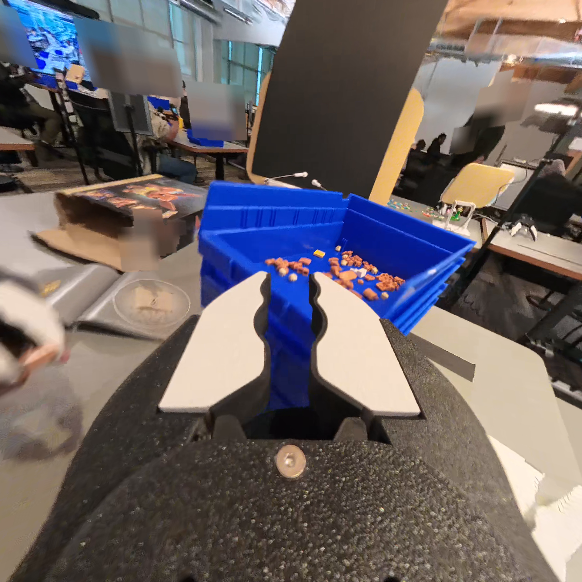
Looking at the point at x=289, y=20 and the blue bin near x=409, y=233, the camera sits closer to the blue bin near x=409, y=233.
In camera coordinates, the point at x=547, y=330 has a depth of 48.9cm.
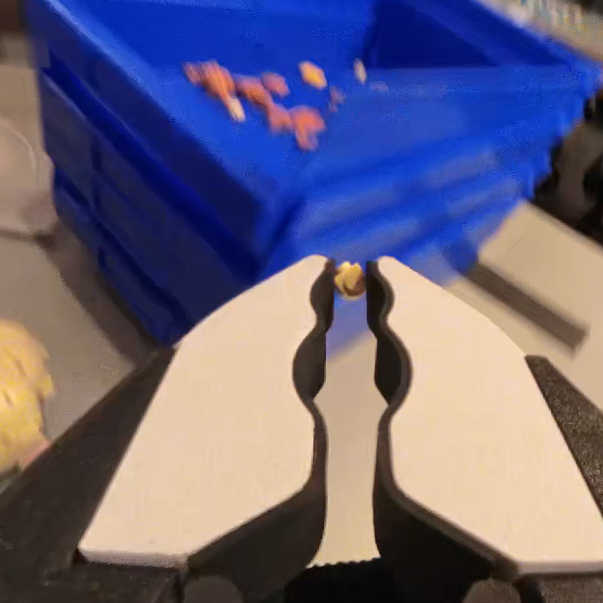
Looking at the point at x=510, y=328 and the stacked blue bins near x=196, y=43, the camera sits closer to the stacked blue bins near x=196, y=43.
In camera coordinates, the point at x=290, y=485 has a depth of 7.2cm.
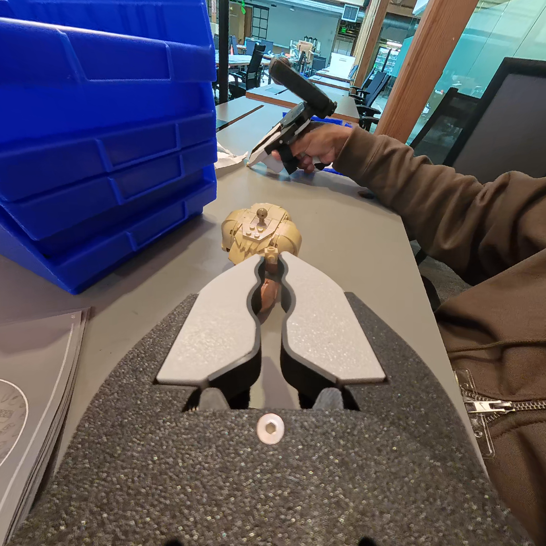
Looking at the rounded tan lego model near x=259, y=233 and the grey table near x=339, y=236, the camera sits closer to the rounded tan lego model.
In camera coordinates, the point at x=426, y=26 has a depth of 108.6cm.
